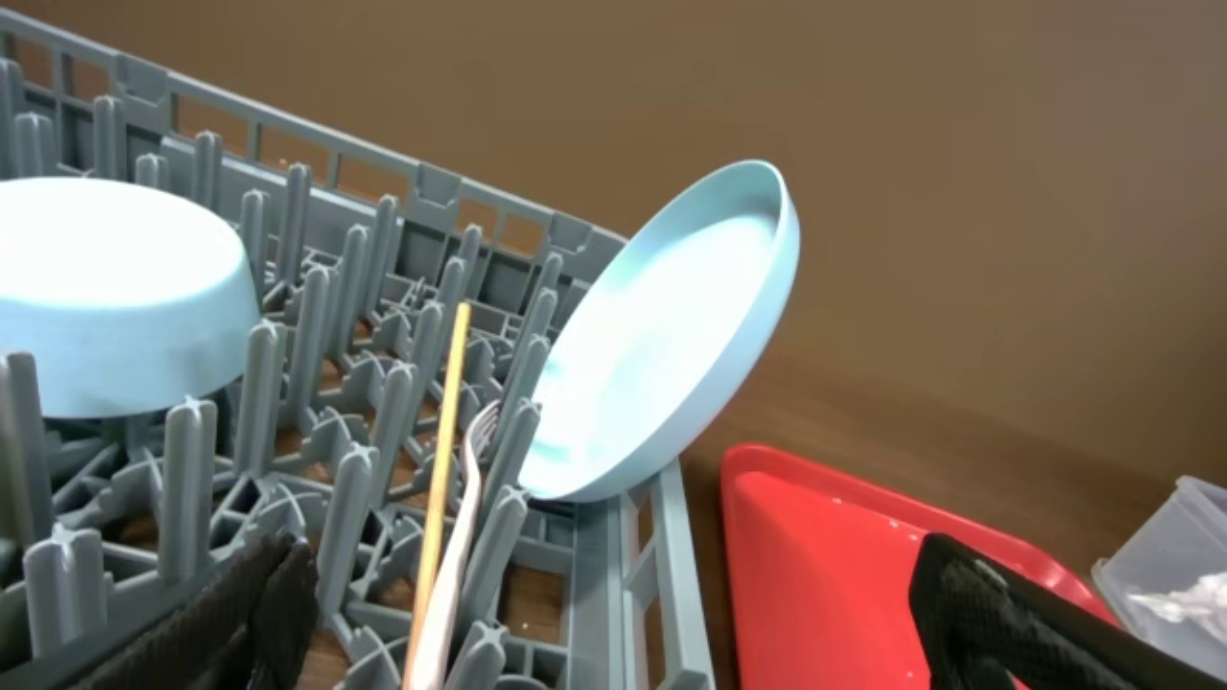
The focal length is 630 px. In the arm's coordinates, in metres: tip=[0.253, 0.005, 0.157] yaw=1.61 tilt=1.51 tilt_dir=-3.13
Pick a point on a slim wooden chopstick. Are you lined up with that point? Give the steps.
Slim wooden chopstick: pixel (445, 460)
Going straight down, the gripper lands: below the image
Error right in the image ≈ -0.030 m
Error up in the image ≈ 0.127 m
Image right, in the arm's axes = (cos(yaw), sin(yaw)) = (cos(1.61), sin(1.61)) = (-0.039, 0.999)
Image up, in the arm's axes = (-sin(yaw), cos(yaw)) = (-0.999, -0.039)
Move = error right · image right + error up · image up = -0.030 · (-0.039, 0.999) + 0.127 · (-0.999, -0.039) = (-0.126, -0.035) m
Target = tip + move = (0.253, 0.005) + (-0.126, -0.035) = (0.127, -0.030) m
Length of the move = √((-0.126)² + (-0.035)²) = 0.131 m
Lined up (within 0.02 m)? 0.131 ≥ 0.02, so no
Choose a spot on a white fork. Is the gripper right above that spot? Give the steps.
White fork: pixel (461, 518)
Going straight down, the gripper lands: below the image
Error right in the image ≈ -0.018 m
Error up in the image ≈ 0.114 m
Image right, in the arm's axes = (cos(yaw), sin(yaw)) = (cos(1.61), sin(1.61)) = (-0.039, 0.999)
Image up, in the arm's axes = (-sin(yaw), cos(yaw)) = (-0.999, -0.039)
Move = error right · image right + error up · image up = -0.018 · (-0.039, 0.999) + 0.114 · (-0.999, -0.039) = (-0.113, -0.022) m
Target = tip + move = (0.253, 0.005) + (-0.113, -0.022) = (0.140, -0.017) m
Length of the move = √((-0.113)² + (-0.022)²) = 0.115 m
Lined up (within 0.02 m)? 0.115 ≥ 0.02, so no
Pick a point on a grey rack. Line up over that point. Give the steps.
Grey rack: pixel (614, 574)
Going straight down, the gripper lands: below the image
Error right in the image ≈ 0.045 m
Error up in the image ≈ 0.099 m
Image right, in the arm's axes = (cos(yaw), sin(yaw)) = (cos(1.61), sin(1.61)) = (-0.039, 0.999)
Image up, in the arm's axes = (-sin(yaw), cos(yaw)) = (-0.999, -0.039)
Move = error right · image right + error up · image up = 0.045 · (-0.039, 0.999) + 0.099 · (-0.999, -0.039) = (-0.101, 0.041) m
Target = tip + move = (0.253, 0.005) + (-0.101, 0.041) = (0.152, 0.046) m
Length of the move = √((-0.101)² + 0.041²) = 0.109 m
Lined up before moving (within 0.02 m)? 0.109 ≥ 0.02, so no
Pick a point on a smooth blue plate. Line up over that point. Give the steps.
Smooth blue plate: pixel (660, 355)
Going straight down, the gripper lands: below the image
Error right in the image ≈ 0.054 m
Error up in the image ≈ 0.208 m
Image right, in the arm's axes = (cos(yaw), sin(yaw)) = (cos(1.61), sin(1.61)) = (-0.039, 0.999)
Image up, in the arm's axes = (-sin(yaw), cos(yaw)) = (-0.999, -0.039)
Move = error right · image right + error up · image up = 0.054 · (-0.039, 0.999) + 0.208 · (-0.999, -0.039) = (-0.210, 0.046) m
Target = tip + move = (0.253, 0.005) + (-0.210, 0.046) = (0.043, 0.051) m
Length of the move = √((-0.210)² + 0.046²) = 0.215 m
Lined up before moving (within 0.02 m)? 0.215 ≥ 0.02, so no
